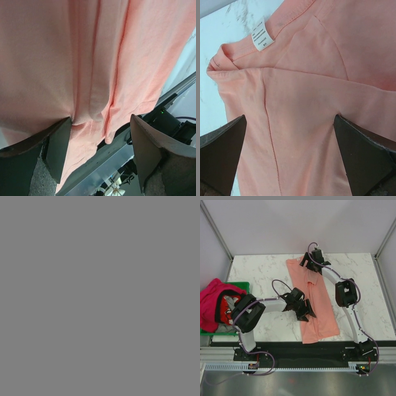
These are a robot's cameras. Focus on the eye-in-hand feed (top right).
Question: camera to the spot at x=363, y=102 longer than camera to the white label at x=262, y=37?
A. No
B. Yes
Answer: A

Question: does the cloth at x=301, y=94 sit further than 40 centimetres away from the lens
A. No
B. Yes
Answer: A

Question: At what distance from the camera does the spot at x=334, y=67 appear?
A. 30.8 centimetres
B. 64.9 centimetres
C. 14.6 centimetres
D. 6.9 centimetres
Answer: C

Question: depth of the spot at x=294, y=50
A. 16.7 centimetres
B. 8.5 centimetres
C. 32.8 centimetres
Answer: A

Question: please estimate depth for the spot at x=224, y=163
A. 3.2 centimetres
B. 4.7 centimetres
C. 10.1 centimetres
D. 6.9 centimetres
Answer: C

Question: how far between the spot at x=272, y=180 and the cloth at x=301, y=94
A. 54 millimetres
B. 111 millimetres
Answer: B

